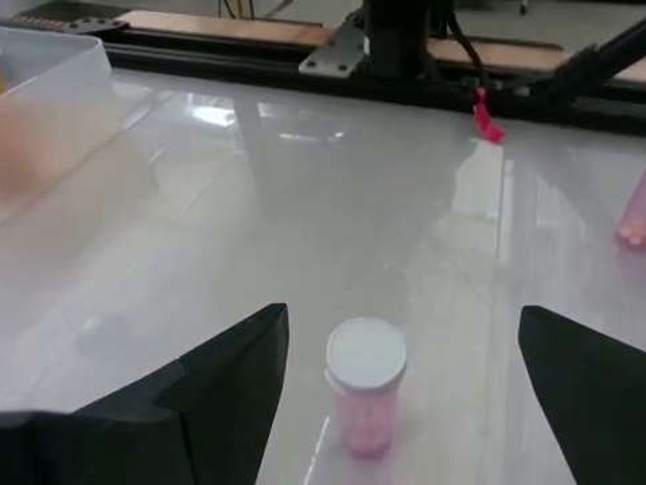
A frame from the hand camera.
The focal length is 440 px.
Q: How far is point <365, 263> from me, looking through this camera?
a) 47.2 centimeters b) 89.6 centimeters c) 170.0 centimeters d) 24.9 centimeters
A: d
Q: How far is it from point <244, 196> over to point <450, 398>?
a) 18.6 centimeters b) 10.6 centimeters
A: a
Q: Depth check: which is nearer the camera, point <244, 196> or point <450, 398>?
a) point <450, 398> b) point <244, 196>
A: a
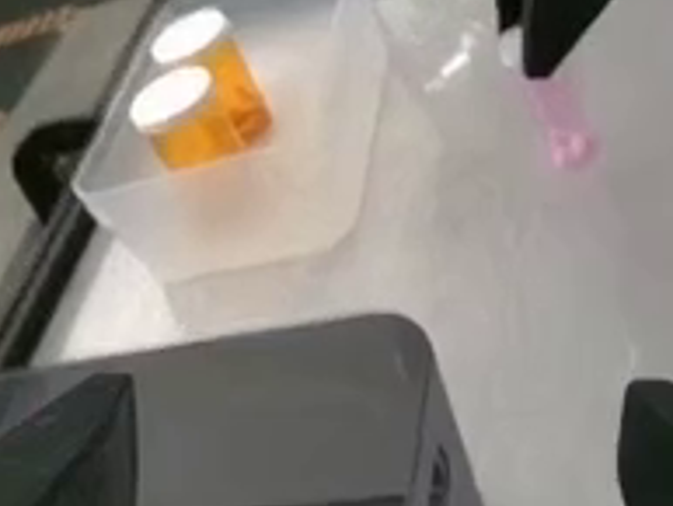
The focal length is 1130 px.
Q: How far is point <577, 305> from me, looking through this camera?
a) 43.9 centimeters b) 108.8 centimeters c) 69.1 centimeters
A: a
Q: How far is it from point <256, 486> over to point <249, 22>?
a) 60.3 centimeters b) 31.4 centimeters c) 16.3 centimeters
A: b
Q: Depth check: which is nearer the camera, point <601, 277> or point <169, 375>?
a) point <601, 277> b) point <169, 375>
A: b
